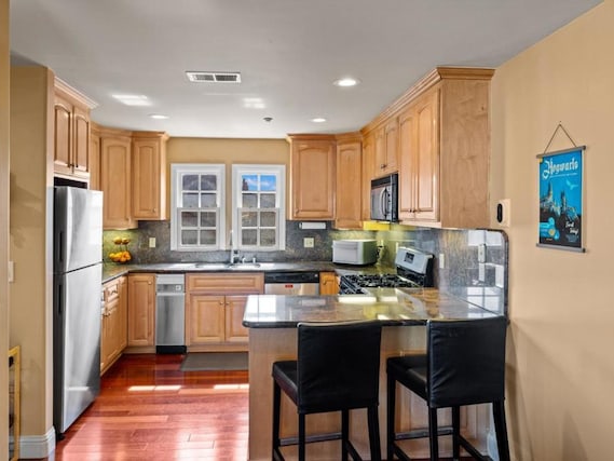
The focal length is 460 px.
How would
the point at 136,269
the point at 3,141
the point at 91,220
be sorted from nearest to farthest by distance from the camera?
the point at 3,141 < the point at 91,220 < the point at 136,269

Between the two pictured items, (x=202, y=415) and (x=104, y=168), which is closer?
(x=202, y=415)

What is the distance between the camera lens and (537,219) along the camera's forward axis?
234cm

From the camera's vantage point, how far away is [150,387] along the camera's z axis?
153 inches

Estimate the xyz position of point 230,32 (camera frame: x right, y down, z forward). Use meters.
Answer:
(-0.36, -0.93, 2.17)

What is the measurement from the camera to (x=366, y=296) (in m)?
3.26

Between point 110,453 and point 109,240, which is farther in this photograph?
point 109,240

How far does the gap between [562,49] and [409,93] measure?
3.83 ft

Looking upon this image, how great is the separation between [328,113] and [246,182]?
1802 mm

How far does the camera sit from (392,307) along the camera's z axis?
292 centimetres

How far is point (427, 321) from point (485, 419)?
0.95 m

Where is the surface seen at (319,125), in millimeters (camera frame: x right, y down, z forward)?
(126, -1031, 4537)

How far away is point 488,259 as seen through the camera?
2839 millimetres

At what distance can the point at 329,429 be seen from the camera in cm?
266

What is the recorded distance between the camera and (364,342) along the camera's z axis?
220 centimetres

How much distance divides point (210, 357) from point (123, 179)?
2.09 metres

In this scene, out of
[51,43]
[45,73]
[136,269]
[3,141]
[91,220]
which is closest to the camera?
[3,141]

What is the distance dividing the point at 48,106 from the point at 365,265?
11.1 ft

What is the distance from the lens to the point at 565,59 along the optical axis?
2.13 meters

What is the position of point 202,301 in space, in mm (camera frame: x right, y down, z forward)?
(-1091, 742, 4763)

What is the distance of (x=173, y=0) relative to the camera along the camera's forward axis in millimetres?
1836

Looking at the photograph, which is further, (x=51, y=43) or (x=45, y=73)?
(x=45, y=73)

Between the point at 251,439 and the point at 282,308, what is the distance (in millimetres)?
756
